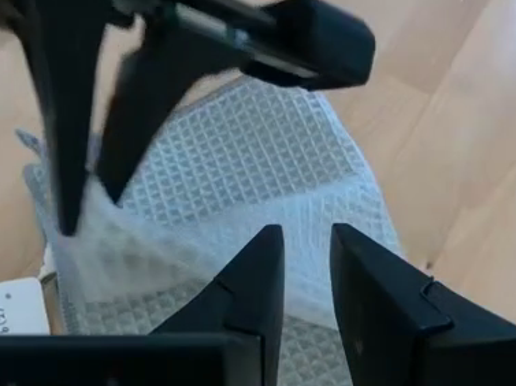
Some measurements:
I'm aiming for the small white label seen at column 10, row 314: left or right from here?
left

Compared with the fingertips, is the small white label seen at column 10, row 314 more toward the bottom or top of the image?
bottom

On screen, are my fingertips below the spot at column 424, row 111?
yes

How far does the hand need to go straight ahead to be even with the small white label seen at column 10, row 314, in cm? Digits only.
9.1

